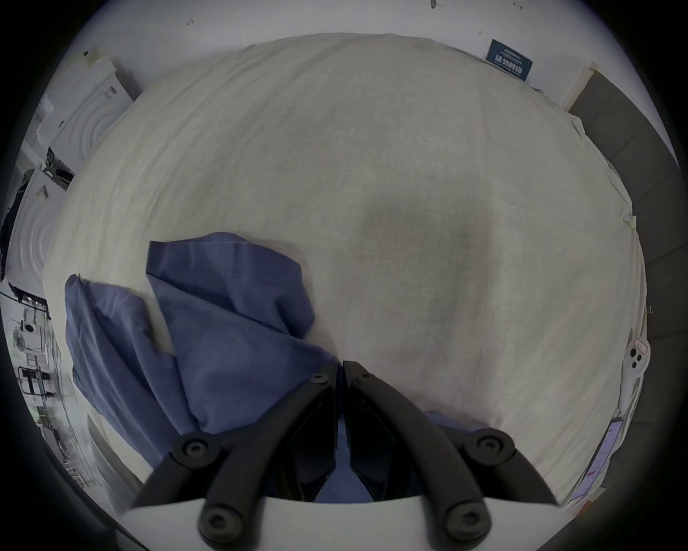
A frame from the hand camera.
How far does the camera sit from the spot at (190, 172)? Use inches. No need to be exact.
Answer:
6 inches
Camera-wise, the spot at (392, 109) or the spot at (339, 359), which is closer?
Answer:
The spot at (339, 359)
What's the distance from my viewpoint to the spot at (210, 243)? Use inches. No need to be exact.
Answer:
5 inches
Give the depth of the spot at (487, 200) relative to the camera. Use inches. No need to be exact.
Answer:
5 inches
